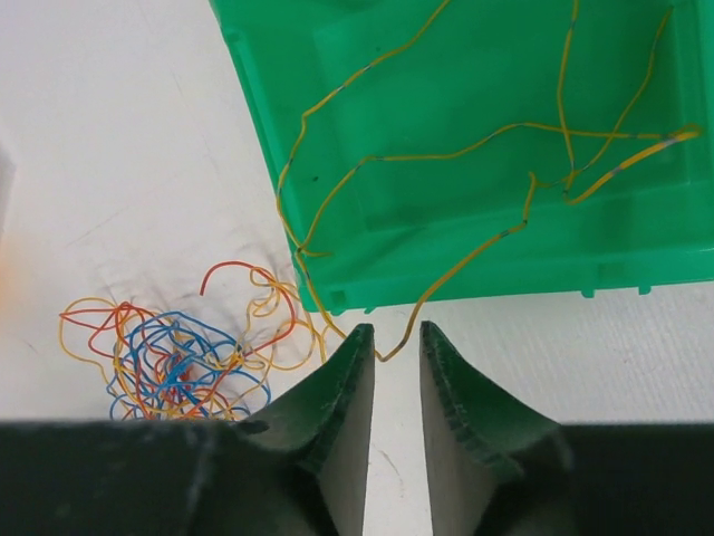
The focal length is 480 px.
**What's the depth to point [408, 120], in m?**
~0.218 m

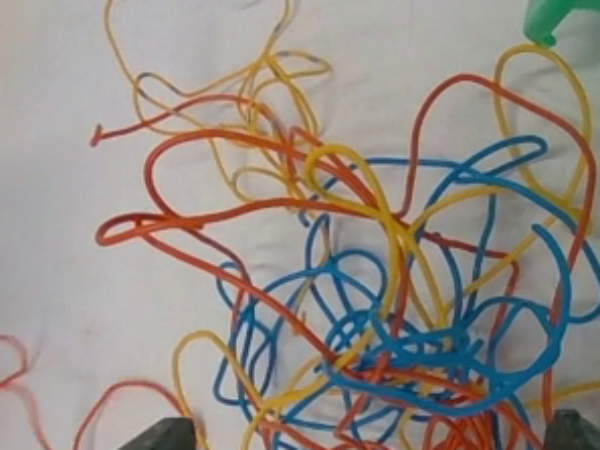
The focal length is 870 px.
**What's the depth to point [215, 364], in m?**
~0.315 m

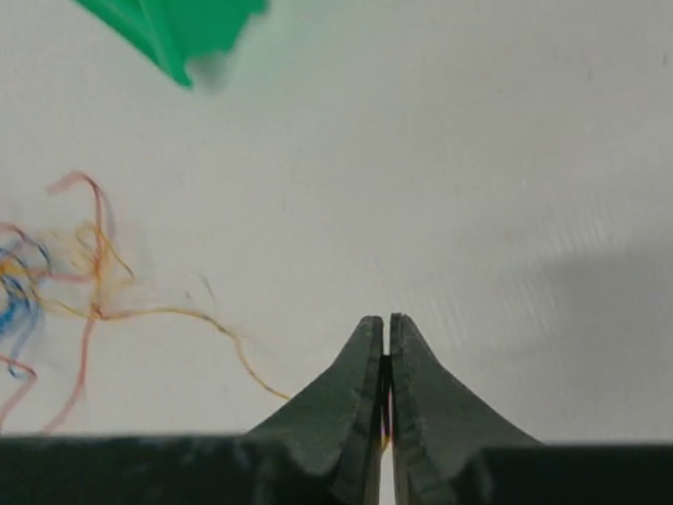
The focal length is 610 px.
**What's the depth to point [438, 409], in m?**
~0.084 m

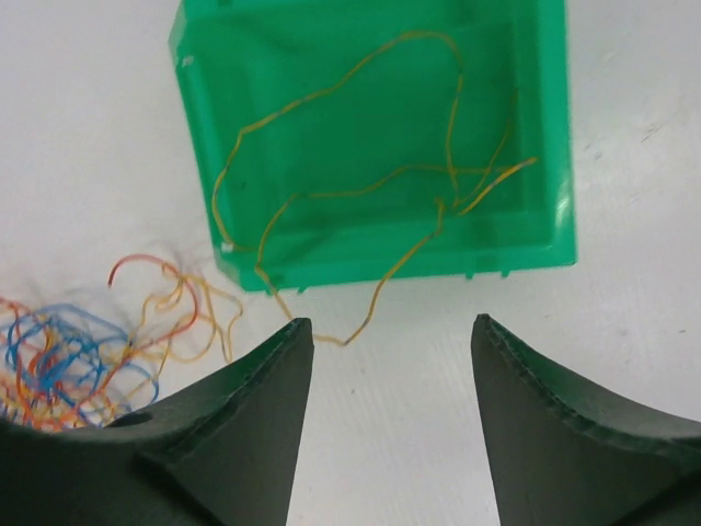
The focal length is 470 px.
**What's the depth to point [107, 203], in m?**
~0.308 m

